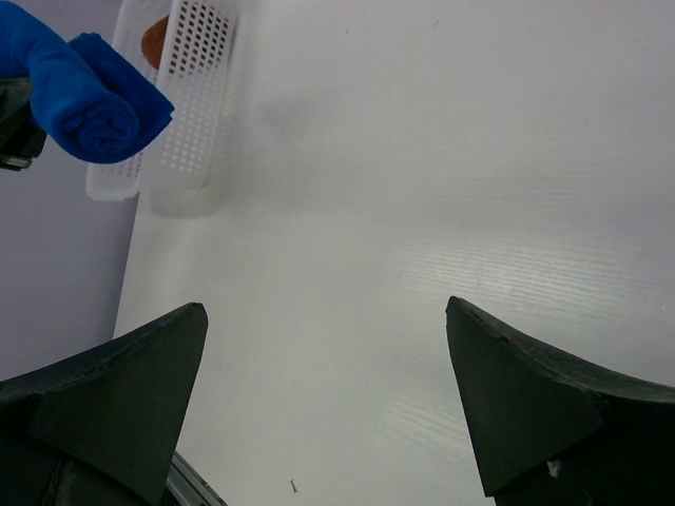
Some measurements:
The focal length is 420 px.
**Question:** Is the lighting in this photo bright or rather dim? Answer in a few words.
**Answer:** Rather dim

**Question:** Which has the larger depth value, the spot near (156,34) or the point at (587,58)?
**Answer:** Looks like the spot near (156,34).

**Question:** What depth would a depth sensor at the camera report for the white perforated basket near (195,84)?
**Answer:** Its depth is about 56.4 cm.

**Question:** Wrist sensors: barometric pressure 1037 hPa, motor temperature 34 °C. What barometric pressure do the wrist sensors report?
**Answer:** The barometric pressure is 1037 hPa.

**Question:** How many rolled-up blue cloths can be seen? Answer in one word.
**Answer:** One

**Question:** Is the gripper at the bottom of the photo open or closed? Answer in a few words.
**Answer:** It is open

